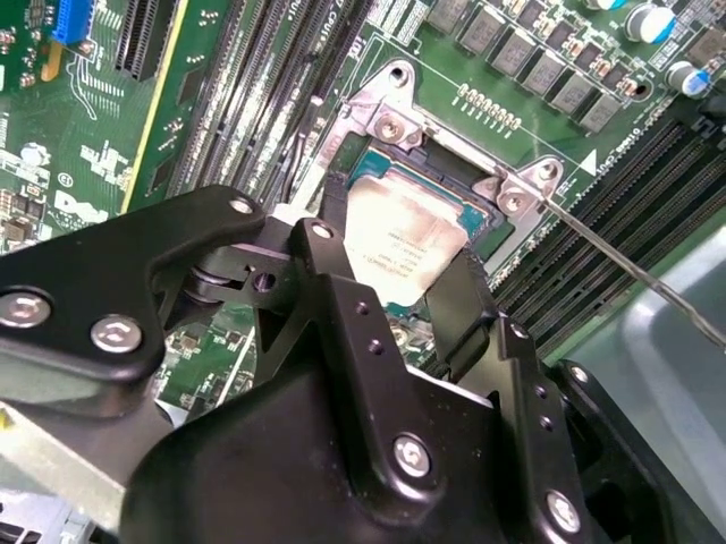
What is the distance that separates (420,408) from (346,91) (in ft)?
0.320

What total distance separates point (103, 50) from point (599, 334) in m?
0.198

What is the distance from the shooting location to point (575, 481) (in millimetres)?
74

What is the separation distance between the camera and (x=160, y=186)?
140mm

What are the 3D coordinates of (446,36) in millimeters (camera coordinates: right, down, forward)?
(23, -64, 122)

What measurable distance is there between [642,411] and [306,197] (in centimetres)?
13.3

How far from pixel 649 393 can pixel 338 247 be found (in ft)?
0.396

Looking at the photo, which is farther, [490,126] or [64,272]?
[490,126]

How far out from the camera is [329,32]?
123 mm

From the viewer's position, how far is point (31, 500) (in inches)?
8.70

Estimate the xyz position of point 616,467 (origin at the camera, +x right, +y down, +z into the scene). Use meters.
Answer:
(0.053, 0.041, 0.093)

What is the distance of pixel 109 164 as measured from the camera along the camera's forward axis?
0.152 m

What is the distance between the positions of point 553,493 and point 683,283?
127 mm

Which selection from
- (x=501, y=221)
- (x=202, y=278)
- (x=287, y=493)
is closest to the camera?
(x=287, y=493)

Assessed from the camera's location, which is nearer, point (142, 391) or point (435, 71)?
point (142, 391)

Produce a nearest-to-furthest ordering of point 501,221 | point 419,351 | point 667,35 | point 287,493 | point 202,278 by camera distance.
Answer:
point 287,493 < point 202,278 < point 667,35 < point 501,221 < point 419,351

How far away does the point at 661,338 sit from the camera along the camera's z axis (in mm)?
157

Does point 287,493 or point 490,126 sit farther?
point 490,126

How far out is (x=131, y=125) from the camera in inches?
5.65

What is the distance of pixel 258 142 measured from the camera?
0.142 meters

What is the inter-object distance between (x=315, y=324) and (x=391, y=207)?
0.065 m

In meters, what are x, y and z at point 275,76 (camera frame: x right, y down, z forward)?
(-0.025, -0.056, 0.130)

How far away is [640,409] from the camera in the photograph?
0.491 feet
